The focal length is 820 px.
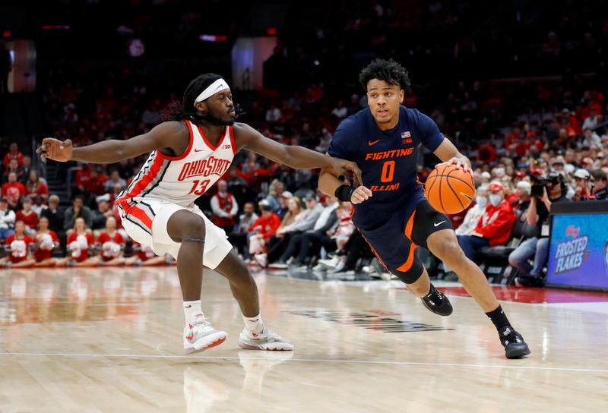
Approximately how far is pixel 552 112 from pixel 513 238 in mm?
10819

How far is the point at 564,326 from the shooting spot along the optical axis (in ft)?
22.5

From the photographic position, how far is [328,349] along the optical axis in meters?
5.50

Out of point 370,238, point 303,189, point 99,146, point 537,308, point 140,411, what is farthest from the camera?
point 303,189

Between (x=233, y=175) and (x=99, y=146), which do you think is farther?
(x=233, y=175)

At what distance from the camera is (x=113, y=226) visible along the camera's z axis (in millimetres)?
16781

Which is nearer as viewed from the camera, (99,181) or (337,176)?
(337,176)

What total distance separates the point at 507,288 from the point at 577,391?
6921 millimetres

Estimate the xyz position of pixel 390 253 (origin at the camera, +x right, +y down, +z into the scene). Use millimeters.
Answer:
(621, 337, 5922)

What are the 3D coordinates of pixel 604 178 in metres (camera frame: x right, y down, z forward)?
(4.02, -0.37, 11.00)

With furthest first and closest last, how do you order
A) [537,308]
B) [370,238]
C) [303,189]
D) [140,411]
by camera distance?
[303,189], [537,308], [370,238], [140,411]

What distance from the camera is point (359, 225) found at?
235 inches

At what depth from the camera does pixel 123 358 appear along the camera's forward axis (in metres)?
5.05

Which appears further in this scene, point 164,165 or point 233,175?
point 233,175

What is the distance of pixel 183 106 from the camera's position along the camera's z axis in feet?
17.5

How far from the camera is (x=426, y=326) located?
6.78 meters

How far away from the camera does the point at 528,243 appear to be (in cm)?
1116

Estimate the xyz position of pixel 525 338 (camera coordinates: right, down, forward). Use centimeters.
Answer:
(163, 97, 604)

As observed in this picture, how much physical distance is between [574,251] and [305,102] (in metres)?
17.0

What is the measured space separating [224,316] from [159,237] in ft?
8.25

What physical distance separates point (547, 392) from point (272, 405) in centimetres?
136

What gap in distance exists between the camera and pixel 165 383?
4.23 meters

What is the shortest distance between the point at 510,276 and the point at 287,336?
610cm
